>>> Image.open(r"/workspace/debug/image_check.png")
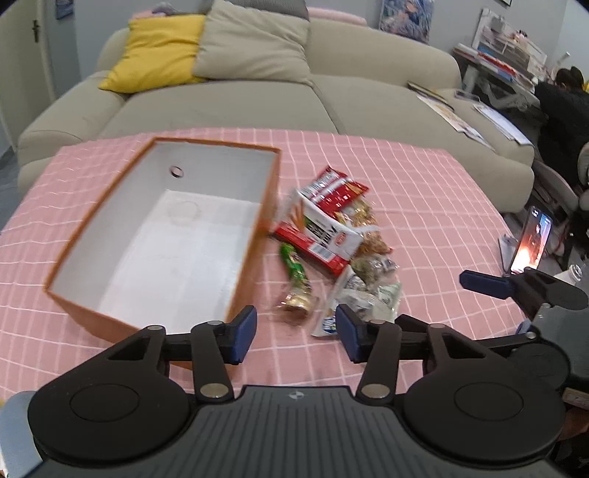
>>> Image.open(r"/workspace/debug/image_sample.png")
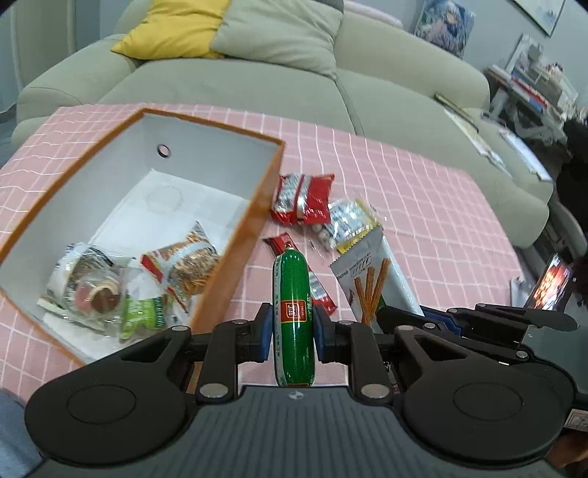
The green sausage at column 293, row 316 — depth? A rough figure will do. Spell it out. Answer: thirteen centimetres
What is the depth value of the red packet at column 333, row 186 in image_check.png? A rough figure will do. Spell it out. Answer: forty-three centimetres
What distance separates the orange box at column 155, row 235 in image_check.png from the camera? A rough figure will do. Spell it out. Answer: thirty-eight centimetres
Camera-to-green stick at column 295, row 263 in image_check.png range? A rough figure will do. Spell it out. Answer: thirty-seven centimetres
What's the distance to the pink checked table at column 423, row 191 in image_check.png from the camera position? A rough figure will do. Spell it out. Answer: fifty-four centimetres
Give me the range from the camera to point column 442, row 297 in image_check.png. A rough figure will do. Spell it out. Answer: thirty-eight centimetres
